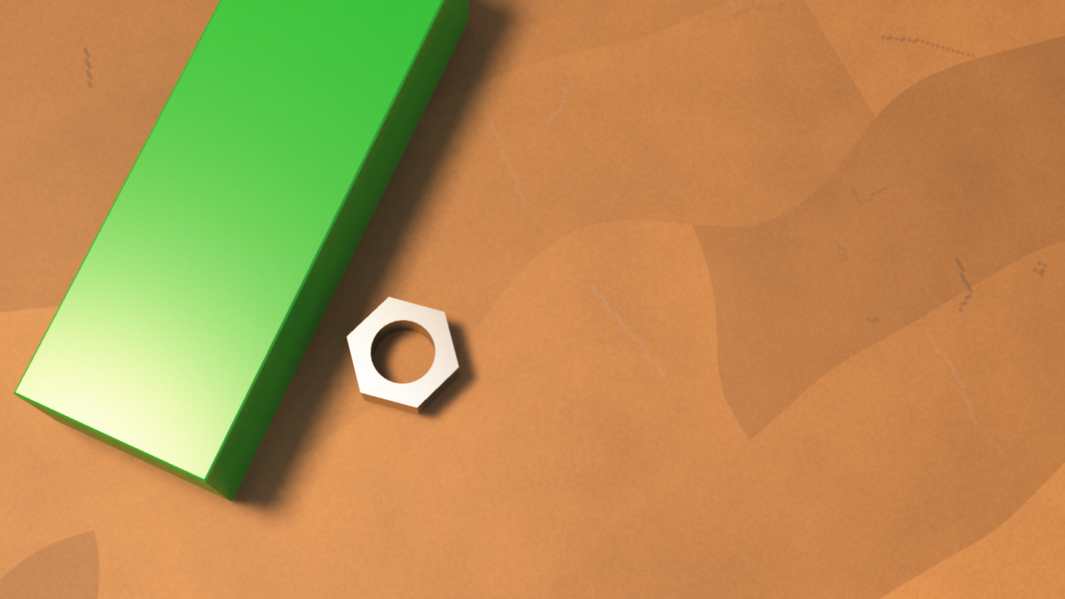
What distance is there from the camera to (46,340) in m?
0.32

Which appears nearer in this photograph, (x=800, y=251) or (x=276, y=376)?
(x=276, y=376)

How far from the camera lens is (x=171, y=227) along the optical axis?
32.6 cm

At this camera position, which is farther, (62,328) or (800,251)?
(800,251)

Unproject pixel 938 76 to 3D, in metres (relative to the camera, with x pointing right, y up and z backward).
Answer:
(0.083, 0.046, -0.371)

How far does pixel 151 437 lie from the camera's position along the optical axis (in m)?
0.32

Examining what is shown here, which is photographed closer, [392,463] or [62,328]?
[62,328]

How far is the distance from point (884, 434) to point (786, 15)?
0.09 meters

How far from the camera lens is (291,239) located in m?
0.33

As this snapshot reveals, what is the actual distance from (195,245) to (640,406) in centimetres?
9.2

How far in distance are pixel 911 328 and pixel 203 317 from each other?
13.9 centimetres

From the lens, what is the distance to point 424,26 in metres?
0.34

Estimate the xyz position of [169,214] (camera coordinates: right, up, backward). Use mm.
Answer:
(-66, 15, -326)

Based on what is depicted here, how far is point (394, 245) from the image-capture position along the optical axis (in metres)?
0.36

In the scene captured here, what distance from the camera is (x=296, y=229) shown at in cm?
32.6

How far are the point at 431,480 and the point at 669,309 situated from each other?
0.06 meters

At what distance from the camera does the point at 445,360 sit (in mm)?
345

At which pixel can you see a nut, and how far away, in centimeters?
(389,324), 34.8 centimeters
